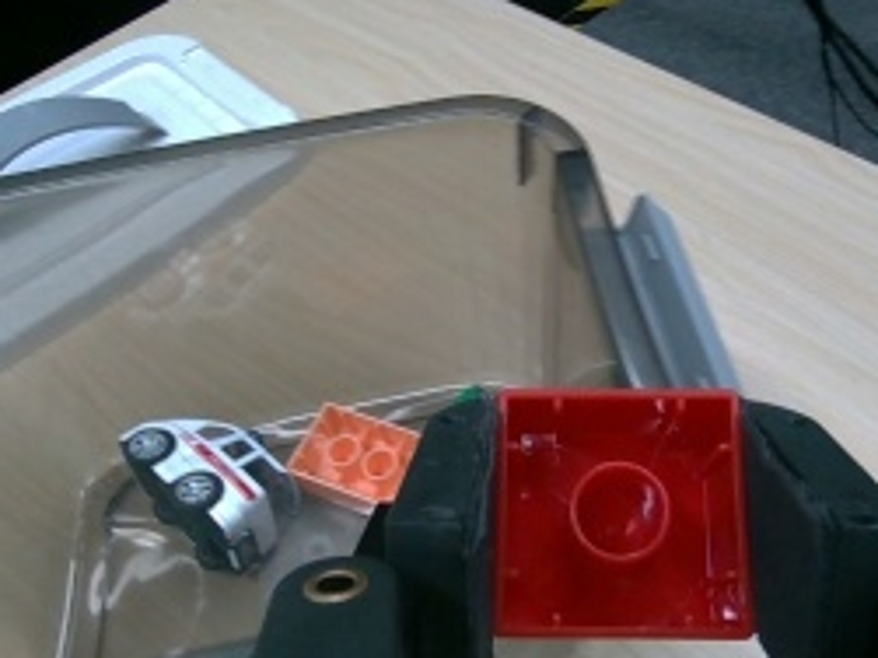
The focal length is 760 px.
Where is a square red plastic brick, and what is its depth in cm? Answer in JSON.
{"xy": [620, 523], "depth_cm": 9.7}
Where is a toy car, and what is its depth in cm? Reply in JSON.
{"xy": [222, 488], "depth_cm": 26.2}
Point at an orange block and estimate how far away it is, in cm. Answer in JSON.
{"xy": [355, 453], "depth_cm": 28.7}
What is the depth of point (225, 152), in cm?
22.8
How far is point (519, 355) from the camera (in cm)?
33.6
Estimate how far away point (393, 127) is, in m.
0.23
